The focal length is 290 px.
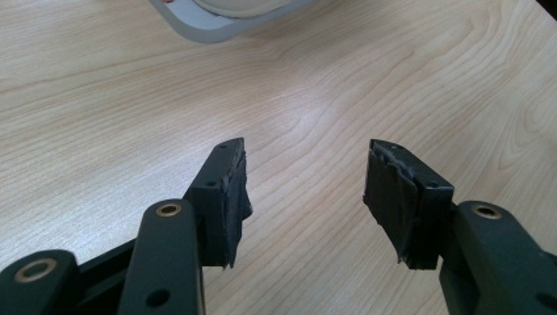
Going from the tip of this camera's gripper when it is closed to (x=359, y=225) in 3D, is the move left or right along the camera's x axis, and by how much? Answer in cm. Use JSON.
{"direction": "right", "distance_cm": 4.0}

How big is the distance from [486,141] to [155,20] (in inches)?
11.29

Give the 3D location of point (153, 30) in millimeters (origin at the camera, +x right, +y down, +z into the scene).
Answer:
(-81, -82, 183)

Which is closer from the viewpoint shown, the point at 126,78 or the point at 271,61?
the point at 126,78

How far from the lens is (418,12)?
0.993 ft

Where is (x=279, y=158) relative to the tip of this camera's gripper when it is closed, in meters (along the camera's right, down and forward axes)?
(-0.010, -0.002, 0.066)

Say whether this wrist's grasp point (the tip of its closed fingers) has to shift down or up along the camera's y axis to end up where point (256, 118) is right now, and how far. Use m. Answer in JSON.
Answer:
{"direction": "up", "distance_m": 0.027}

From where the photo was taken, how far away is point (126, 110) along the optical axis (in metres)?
0.157

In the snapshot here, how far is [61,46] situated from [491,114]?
1.146 feet

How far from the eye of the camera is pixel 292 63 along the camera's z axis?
0.213 m

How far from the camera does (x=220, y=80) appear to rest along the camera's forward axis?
186 millimetres

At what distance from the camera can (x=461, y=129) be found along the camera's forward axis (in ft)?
0.817

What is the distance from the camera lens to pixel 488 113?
272mm

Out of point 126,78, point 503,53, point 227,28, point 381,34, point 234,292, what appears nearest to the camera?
point 234,292

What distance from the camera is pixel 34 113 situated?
141 mm

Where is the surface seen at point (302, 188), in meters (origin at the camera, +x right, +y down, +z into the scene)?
(0.015, 0.019, 0.175)

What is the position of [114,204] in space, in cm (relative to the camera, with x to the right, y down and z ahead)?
(-7.9, 2.3, 13.7)

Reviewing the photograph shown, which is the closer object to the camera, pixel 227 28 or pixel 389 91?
pixel 227 28

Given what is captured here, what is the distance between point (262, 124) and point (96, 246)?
0.109 m

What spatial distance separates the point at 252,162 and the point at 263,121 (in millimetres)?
30

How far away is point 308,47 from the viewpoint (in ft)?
0.739

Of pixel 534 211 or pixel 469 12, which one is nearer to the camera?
pixel 534 211

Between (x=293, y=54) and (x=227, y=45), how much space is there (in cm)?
5.0

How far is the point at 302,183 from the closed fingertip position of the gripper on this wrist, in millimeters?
66

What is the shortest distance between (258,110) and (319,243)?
9.1 cm

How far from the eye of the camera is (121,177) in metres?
0.143

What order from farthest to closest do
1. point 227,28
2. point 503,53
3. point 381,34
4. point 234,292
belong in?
point 503,53, point 381,34, point 227,28, point 234,292
